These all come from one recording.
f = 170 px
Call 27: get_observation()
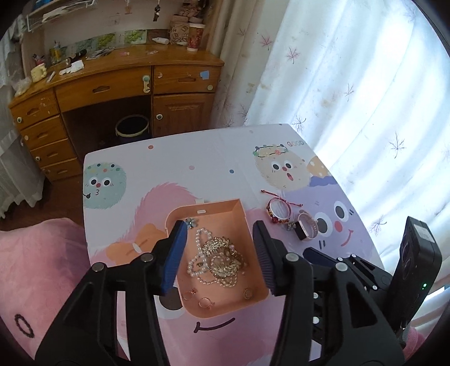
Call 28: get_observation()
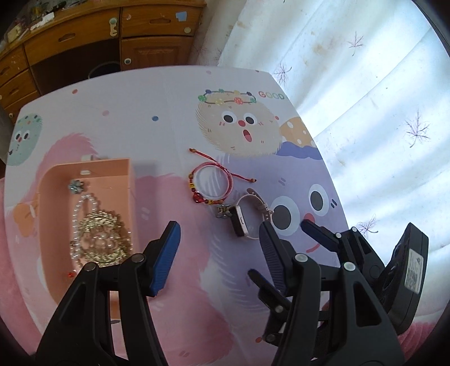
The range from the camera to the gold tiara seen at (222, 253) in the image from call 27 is 10.9 in.
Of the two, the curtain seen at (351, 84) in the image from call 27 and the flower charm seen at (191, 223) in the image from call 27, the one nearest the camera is the flower charm.
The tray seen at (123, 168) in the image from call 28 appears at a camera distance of 7.4 in.
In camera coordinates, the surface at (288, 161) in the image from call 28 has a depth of 12.5 in.
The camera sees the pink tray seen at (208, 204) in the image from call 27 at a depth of 11.2 in.
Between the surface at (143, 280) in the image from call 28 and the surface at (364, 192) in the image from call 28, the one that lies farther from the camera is the surface at (364, 192) in the image from call 28.
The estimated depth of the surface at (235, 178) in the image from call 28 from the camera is 10.4 in.
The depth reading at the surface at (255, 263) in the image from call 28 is 8.9 in.
